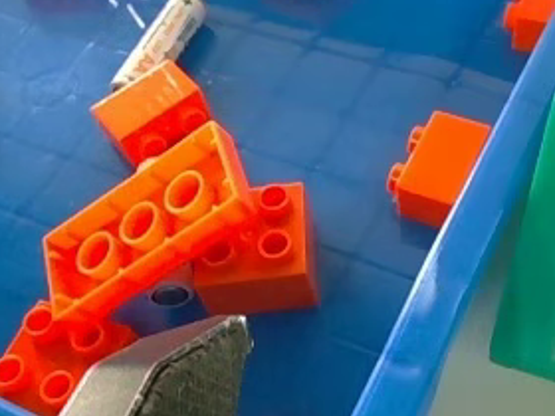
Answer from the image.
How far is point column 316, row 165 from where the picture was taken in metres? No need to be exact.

0.26

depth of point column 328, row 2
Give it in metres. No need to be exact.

0.31

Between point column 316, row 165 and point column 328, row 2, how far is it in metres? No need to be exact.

0.08

